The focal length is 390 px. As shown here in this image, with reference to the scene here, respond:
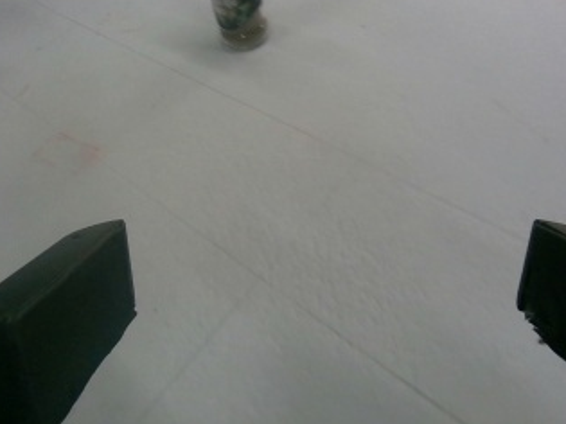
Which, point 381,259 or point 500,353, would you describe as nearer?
point 500,353

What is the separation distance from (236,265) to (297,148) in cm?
8.4

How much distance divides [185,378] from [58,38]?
330 mm

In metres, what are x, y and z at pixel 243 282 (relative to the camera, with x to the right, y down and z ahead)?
(-0.020, 0.036, 0.198)

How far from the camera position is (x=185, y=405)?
0.559 ft

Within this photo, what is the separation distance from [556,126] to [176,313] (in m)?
0.240

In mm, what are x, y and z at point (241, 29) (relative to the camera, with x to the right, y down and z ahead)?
(-31, -136, 290)

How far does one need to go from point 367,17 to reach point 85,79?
0.231 meters

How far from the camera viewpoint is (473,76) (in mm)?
259

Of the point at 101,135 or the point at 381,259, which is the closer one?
the point at 381,259

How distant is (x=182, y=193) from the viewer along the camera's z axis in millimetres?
236

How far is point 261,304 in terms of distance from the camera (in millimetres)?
191

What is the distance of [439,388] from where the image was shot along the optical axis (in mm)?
161

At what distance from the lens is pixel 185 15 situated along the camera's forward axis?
13.54 inches

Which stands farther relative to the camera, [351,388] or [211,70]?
[211,70]

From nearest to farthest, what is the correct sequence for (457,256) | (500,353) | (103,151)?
(500,353) → (457,256) → (103,151)

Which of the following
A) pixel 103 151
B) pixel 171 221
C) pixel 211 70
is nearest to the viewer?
pixel 171 221

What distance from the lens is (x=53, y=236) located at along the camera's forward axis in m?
0.230

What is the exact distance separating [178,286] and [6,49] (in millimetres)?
307

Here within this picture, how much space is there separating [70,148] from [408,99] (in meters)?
0.231

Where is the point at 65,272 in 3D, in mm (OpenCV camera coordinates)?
(-38, 10, 68)

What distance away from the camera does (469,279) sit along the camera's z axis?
184 mm

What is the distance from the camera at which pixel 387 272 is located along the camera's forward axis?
7.54 inches
